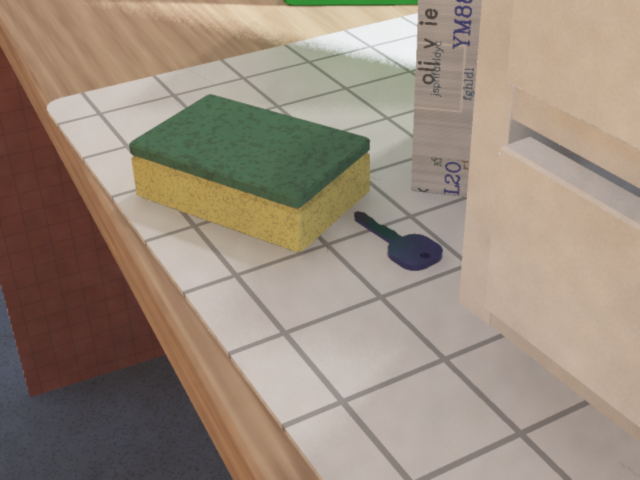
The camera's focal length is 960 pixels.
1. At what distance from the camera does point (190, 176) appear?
15.5 inches.
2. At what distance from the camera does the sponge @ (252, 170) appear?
15.0 inches.
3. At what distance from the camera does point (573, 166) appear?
10.8 inches.
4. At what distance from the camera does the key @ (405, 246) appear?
14.9 inches.
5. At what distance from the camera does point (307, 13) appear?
23.7 inches.
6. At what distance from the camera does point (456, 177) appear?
16.1 inches.
